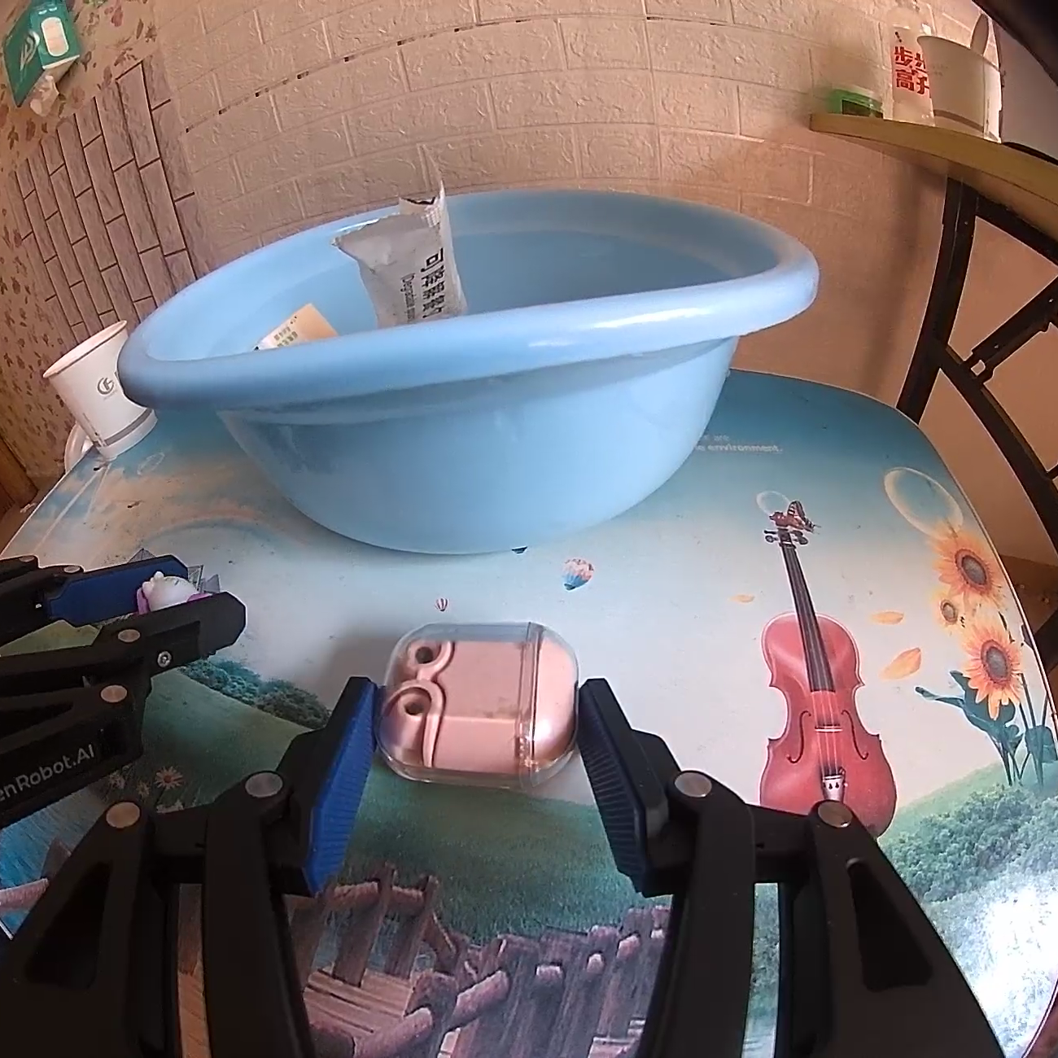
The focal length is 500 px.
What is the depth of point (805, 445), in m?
0.195
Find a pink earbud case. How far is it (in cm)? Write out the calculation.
Location: (478, 703)
Edges: (384, 698), (574, 707)
Span in the image = sqrt((574 - 384)**2 + (707 - 698)**2) = 190 px
True span ~ 4.3 cm
Depth = focal length * true span / span in the image = 500 * 4.3 / 190 = 11.3 cm
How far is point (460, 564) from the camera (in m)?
0.172
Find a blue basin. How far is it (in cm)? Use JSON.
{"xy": [518, 420], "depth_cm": 10.6}
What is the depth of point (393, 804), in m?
0.118
